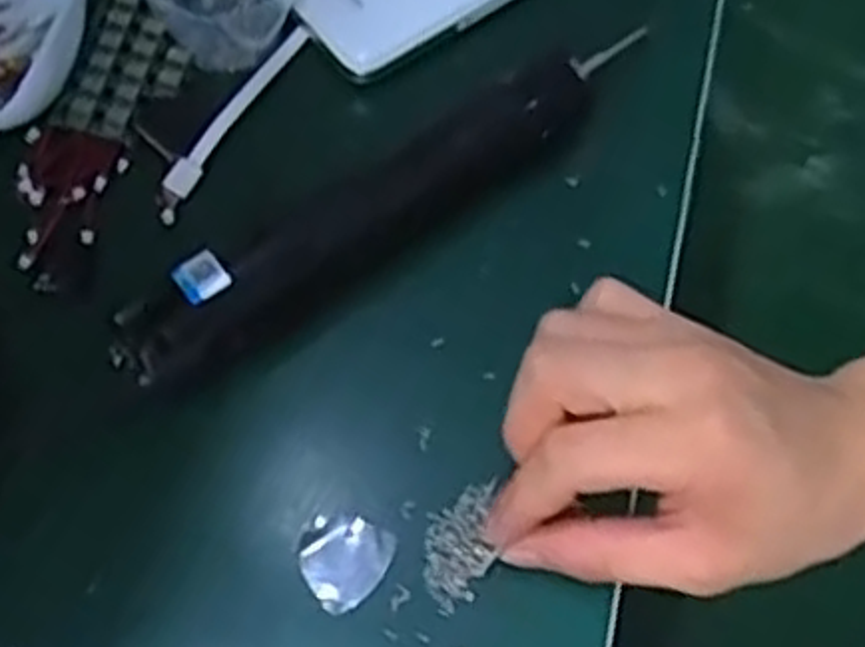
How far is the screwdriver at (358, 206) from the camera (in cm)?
45.3
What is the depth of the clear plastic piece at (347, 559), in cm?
41.2
